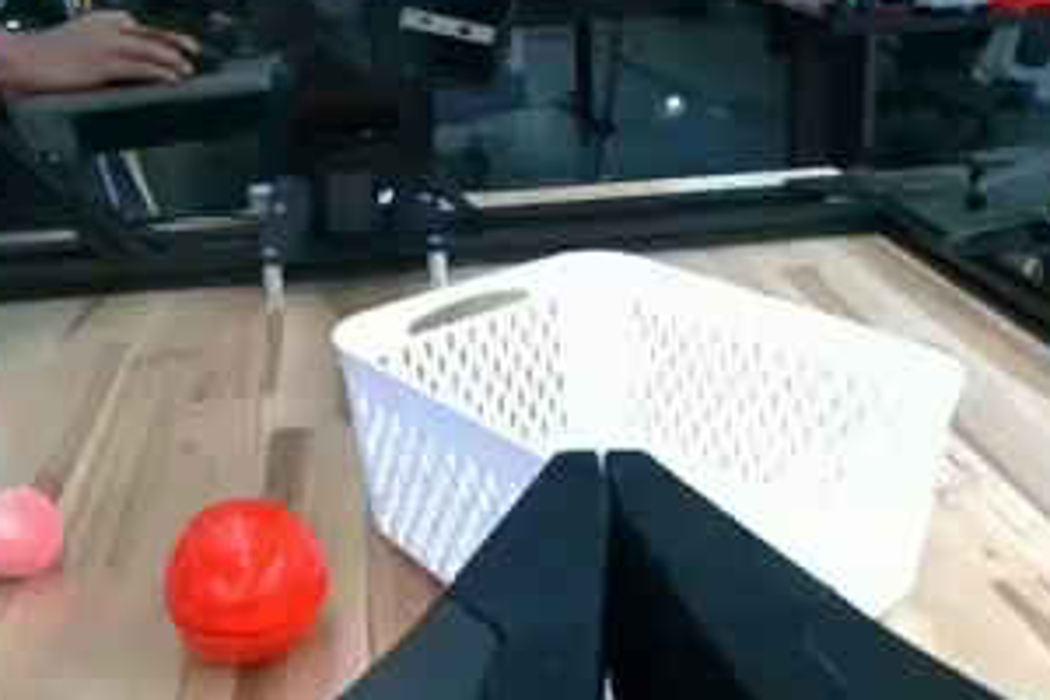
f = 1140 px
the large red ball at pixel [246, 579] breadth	5.2 cm.
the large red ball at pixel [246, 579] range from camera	36.8 cm.
